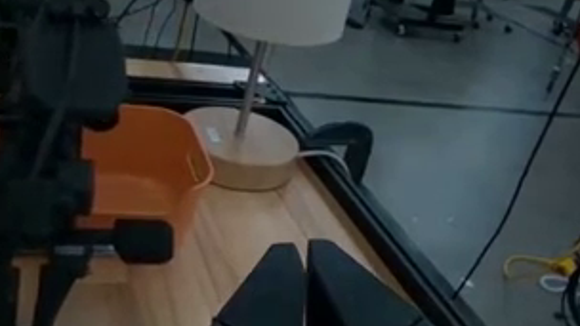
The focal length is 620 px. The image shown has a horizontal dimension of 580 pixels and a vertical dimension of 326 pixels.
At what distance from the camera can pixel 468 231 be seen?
8.046 ft

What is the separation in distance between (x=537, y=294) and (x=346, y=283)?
2.308 m

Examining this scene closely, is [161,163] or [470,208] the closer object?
[161,163]

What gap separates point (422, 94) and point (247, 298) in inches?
148.32

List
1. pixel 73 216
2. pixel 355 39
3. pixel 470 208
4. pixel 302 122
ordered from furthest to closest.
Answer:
pixel 355 39 > pixel 470 208 > pixel 302 122 > pixel 73 216

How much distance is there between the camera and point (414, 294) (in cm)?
57.3

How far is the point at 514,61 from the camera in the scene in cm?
485.3

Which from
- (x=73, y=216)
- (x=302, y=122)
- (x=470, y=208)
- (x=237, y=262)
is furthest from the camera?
(x=470, y=208)

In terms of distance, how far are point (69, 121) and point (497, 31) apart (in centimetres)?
548.9

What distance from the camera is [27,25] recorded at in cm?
35.2

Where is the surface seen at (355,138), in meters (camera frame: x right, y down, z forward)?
(0.079, -0.031, 0.780)

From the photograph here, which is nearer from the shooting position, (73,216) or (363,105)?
(73,216)

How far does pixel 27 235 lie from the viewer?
35.0 centimetres

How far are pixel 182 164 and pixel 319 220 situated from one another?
0.516ft

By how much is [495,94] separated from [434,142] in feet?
3.713

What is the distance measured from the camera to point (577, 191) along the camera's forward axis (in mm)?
3053

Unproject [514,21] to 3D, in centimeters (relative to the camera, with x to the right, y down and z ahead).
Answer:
(190.7, -121.6, 553.0)

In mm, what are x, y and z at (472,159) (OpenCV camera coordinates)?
(862, -19, 3074)

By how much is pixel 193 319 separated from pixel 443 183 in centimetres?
240.9

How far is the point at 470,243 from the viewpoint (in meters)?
2.384

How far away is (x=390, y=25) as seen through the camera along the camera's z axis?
4841 mm

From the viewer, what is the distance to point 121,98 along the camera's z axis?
0.348m
